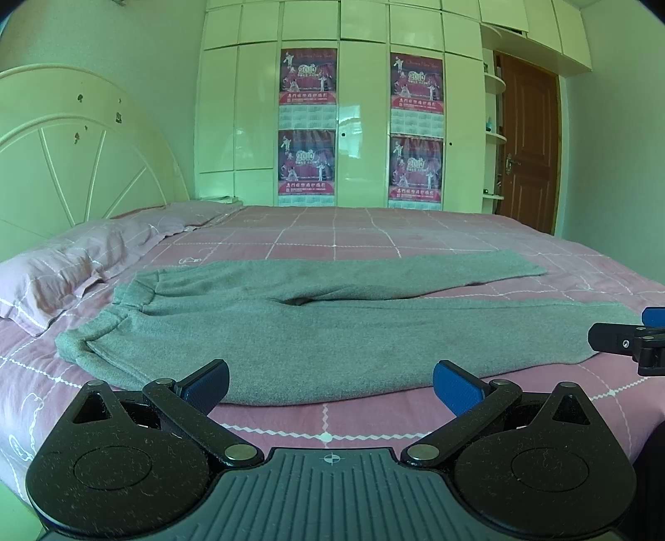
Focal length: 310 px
Prompt: Find the grey pants. Give the pixel, then the depth in centimeters. Answer in JSON.
Response: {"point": [291, 325], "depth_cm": 37}

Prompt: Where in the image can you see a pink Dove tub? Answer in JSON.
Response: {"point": null}

Prompt: Locate a brown door with one point. Answer in JSON.
Response: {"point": [530, 142]}

